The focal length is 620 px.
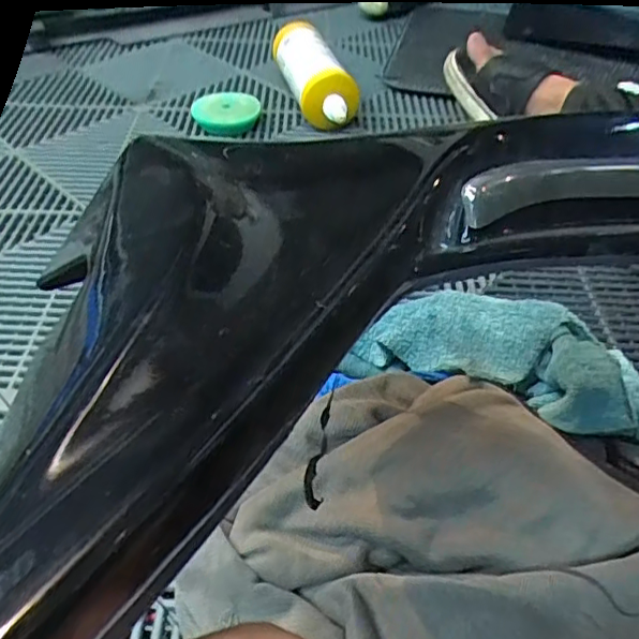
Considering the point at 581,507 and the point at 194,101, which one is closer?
the point at 581,507

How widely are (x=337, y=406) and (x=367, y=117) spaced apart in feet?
1.911

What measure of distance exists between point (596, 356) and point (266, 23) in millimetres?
1191

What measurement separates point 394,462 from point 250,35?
4.243ft

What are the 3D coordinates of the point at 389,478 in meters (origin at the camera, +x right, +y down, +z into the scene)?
(0.046, 0.105, 0.410)

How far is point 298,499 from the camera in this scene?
1.391 feet

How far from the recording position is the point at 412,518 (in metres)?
0.399

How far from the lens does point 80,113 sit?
91.7 centimetres

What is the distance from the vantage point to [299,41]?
942 mm

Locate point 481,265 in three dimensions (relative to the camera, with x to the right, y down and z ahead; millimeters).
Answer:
(57, -19, 218)

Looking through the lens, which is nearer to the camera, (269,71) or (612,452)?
(612,452)

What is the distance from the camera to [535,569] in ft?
1.243

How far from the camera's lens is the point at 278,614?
38.1 centimetres

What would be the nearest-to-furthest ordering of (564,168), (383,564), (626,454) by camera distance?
(564,168) → (383,564) → (626,454)

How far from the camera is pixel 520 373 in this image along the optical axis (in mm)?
486

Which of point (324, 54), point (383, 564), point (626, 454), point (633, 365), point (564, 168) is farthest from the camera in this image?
point (324, 54)

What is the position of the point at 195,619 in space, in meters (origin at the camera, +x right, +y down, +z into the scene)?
(-0.076, 0.183, 0.382)

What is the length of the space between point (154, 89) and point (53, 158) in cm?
22.2

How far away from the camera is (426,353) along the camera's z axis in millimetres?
524

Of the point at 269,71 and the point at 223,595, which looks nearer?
the point at 223,595

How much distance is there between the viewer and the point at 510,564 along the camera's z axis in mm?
384

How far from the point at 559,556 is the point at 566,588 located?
1.07 inches

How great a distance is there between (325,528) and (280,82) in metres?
0.774
